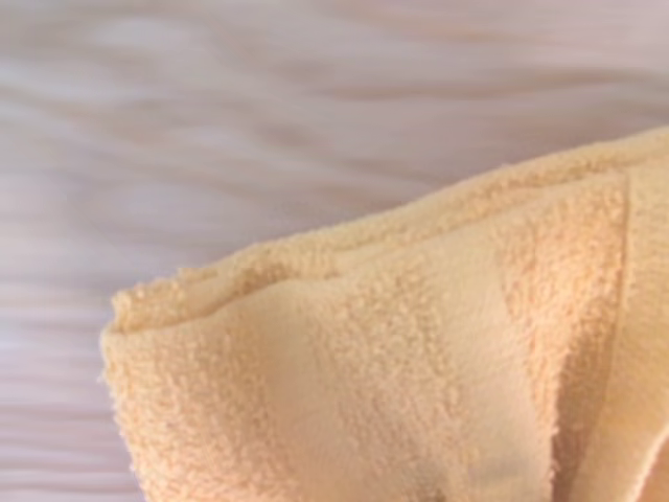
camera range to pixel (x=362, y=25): 0.16 metres
